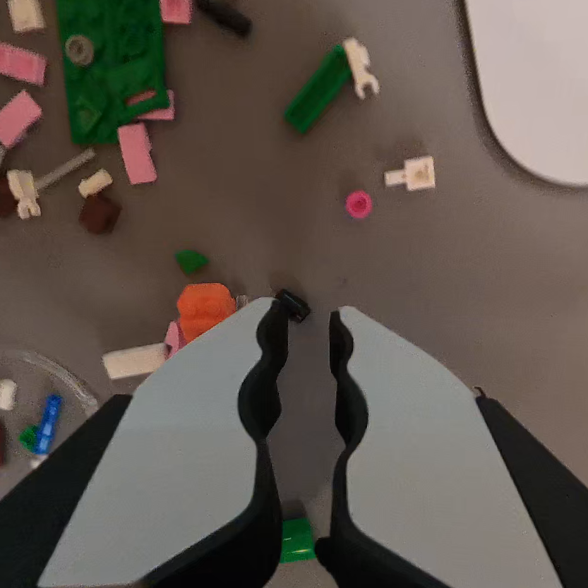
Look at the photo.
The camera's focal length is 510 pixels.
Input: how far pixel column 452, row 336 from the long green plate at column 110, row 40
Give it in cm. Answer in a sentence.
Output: From pixel column 452, row 336 to the long green plate at column 110, row 40 it is 13.6 cm.
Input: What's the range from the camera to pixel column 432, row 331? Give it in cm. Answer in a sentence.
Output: Relative to the camera, pixel column 432, row 331 sits at a depth of 16.2 cm.
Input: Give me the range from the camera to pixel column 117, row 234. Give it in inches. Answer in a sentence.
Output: The camera is separated from pixel column 117, row 234 by 6.9 in.
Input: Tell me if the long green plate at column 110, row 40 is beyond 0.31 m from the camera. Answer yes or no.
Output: no
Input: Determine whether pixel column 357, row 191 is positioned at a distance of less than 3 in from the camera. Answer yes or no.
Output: no
